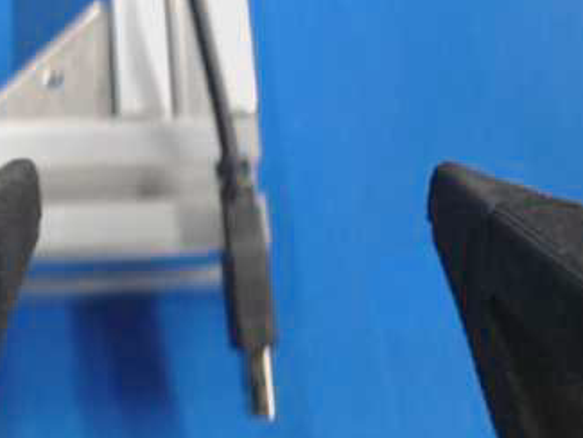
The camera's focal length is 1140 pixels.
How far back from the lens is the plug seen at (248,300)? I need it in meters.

0.209 meters

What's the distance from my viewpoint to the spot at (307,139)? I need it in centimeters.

26.7 centimeters

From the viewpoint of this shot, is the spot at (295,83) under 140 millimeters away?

no

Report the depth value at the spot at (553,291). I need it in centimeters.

10.7 centimeters

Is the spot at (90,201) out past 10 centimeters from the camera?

yes

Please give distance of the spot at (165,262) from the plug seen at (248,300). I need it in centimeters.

3.4 centimeters

